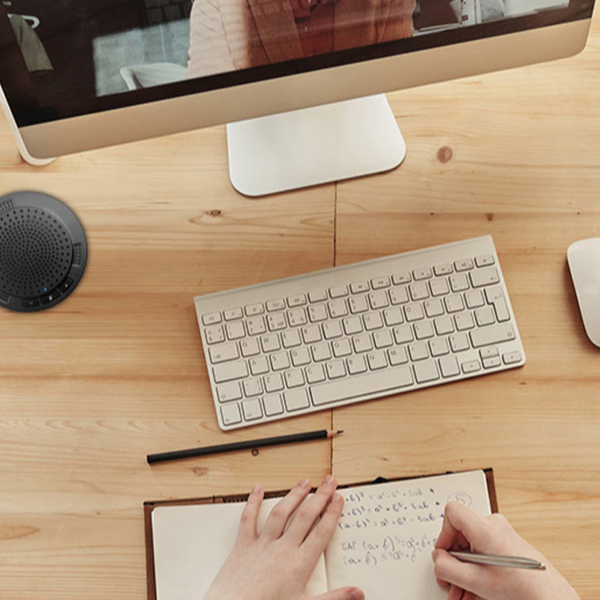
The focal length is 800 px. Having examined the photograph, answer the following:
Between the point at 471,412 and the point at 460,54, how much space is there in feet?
1.15

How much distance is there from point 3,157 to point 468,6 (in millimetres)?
533

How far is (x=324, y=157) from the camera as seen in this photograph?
887 millimetres

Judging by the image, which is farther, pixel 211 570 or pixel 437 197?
pixel 437 197

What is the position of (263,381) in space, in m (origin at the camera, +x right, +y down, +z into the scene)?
(-0.04, 0.08, 0.80)

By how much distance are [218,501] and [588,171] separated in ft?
1.77

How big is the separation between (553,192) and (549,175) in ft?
0.08

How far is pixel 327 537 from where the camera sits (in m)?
0.75

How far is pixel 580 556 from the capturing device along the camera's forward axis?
2.49 ft

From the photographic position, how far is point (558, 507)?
773 mm

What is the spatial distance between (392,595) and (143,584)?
9.2 inches

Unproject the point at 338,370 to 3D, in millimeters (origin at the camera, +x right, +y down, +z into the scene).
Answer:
(39, 71, 803)

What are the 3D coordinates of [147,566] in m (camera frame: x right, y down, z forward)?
(-0.14, 0.25, 0.76)

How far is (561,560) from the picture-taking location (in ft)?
2.48

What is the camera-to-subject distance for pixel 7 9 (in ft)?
2.13

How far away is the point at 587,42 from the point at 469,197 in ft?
0.83

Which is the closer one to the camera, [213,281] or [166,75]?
[166,75]

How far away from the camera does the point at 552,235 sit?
868mm

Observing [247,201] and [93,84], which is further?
[247,201]

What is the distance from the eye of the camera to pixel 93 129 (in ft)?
2.46

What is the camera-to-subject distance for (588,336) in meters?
0.82
